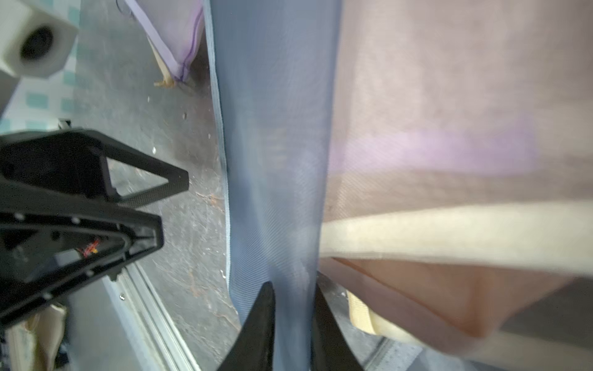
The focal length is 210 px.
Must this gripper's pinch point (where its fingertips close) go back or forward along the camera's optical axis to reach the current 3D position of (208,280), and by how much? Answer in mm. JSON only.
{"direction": "forward", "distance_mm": 112}

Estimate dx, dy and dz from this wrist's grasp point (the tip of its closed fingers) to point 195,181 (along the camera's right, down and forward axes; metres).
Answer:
(-0.099, -0.050, 0.117)

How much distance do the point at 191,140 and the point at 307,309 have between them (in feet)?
0.621

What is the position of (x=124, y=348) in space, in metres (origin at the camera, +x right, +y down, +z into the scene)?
(-0.270, 0.254, 0.335)

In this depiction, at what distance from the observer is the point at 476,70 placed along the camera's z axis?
0.072 metres

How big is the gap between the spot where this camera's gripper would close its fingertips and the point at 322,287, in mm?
51

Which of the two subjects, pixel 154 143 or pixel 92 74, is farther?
pixel 92 74

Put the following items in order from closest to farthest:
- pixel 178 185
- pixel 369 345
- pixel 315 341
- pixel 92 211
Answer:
pixel 315 341, pixel 92 211, pixel 369 345, pixel 178 185

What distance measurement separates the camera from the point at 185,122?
0.216 m

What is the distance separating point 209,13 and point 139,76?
177 mm

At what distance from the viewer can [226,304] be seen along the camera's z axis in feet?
0.636

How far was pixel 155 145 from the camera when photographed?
252mm

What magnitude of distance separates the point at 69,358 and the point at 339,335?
842 mm

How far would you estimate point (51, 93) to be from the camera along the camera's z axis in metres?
0.453

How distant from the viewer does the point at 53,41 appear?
0.339ft

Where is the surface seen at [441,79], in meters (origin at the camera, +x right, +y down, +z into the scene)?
(0.055, -0.034, 0.076)

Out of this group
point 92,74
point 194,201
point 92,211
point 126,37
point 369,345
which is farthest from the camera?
point 92,74

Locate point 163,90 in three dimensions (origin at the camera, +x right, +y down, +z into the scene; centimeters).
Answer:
(-14.5, -9.5, 23.5)

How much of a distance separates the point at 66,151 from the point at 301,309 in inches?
6.88

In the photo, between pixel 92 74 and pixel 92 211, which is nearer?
pixel 92 211

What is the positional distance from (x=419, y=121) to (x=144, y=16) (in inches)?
9.96

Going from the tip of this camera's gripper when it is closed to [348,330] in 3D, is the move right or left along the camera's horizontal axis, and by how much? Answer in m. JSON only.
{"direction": "right", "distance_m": 0.036}

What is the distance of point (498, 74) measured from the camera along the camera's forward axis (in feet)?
0.226

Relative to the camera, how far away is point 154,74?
245mm

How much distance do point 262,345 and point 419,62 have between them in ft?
0.349

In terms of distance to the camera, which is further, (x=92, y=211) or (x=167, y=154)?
(x=167, y=154)

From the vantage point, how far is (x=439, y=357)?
100mm
